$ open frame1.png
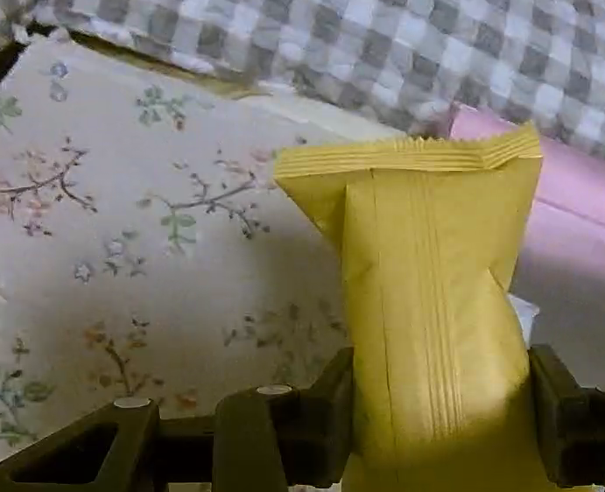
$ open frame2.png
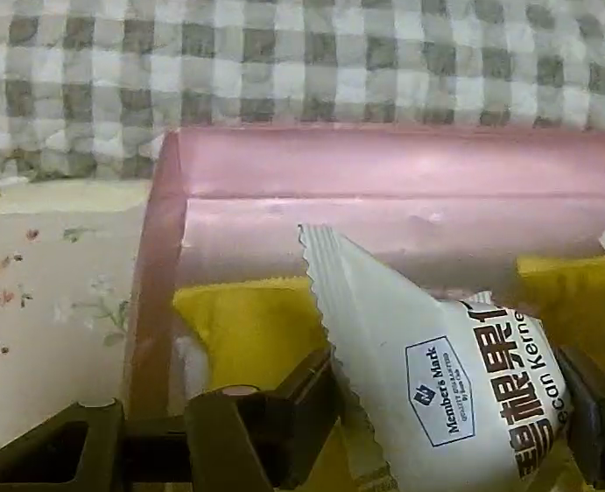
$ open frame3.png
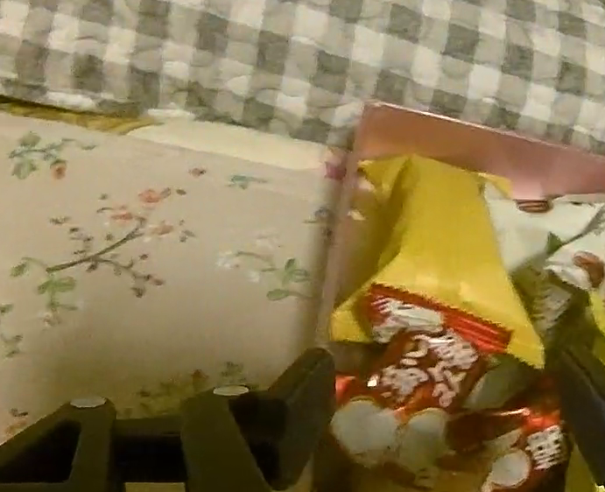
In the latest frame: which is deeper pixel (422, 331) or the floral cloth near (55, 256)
I think the floral cloth near (55, 256).
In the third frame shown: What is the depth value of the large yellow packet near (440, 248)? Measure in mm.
Approximately 224mm.
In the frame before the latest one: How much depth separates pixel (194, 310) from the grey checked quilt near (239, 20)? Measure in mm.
I'd say 96mm.
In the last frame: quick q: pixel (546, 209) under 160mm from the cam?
No.
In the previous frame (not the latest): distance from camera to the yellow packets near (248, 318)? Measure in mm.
I'd estimate 196mm.
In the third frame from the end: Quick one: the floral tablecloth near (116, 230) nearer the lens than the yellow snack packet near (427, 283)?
No.
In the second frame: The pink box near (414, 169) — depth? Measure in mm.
306mm or so.
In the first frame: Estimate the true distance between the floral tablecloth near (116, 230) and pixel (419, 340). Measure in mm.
Around 191mm, point to point.
